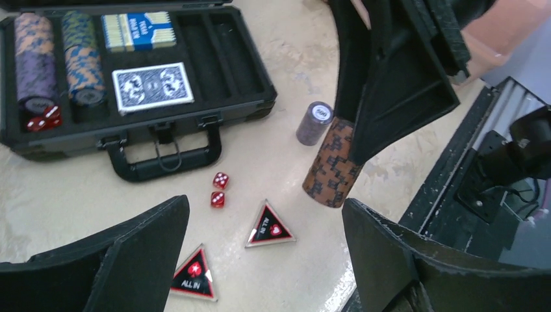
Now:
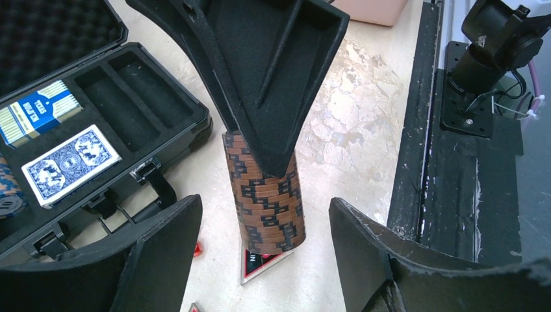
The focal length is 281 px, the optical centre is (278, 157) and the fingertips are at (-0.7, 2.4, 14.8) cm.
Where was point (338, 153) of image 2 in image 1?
[362, 179]
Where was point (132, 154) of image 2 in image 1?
[203, 102]
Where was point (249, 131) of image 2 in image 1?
[360, 130]
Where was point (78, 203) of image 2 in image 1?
[147, 121]
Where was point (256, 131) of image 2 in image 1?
[364, 133]
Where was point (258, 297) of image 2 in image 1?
[253, 263]
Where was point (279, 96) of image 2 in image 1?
[389, 121]
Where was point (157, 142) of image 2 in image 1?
[227, 101]
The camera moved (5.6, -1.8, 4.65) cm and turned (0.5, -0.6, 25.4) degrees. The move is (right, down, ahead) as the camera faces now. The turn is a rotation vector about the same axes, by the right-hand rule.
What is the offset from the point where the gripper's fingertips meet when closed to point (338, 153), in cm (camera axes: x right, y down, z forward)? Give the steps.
Match in image 1: (362, 179)
Lens distortion: small
With the camera's turn undone = (362, 179) rotated by (-0.5, 0.6, -25.4) degrees = (367, 143)
Parallax in x = 367 − 338 = 29 px
Pixels from centre = 367 − 278 = 89 px
Depth = (focal length × move right − pixels from centre × move ahead) ÷ parallax = (281 × 5.6 − 89 × 4.65) ÷ 29 = (1573.6 − 413.85) ÷ 29 = 1159.75 ÷ 29 = 40.0 cm
Right of the camera ≈ 8.4 cm
Down from the camera ≈ -0.5 cm
Offset = (right, down, depth) − fingertips = (8.4, -0.5, 40.0) − (-0.7, 2.4, 14.8) = (9.1, -2.9, 25.2) cm
Is that point where the fingertips would close? no
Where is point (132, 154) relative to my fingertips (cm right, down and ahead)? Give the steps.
Match in image 1: (203, 102)
Lens distortion: small
With the camera's turn undone = (203, 102) rotated by (-0.5, 0.6, -25.4) degrees = (190, 141)
Parallax in x = 190 − 132 = 58 px
Pixels from centre = 190 − 278 = -88 px
Depth = (focal length × move right − pixels from centre × move ahead) ÷ parallax = (281 × 5.6 − (-88) × 4.65) ÷ 58 = (1573.6 − (-409.2)) ÷ 58 = 1982.8 ÷ 58 = 34.2 cm
Right of the camera ≈ -18.0 cm
Down from the camera ≈ -0.4 cm
Offset = (right, down, depth) − fingertips = (-18.0, -0.4, 34.2) − (-0.7, 2.4, 14.8) = (-17.3, -2.8, 19.4) cm
Is that point where the fingertips would close? no
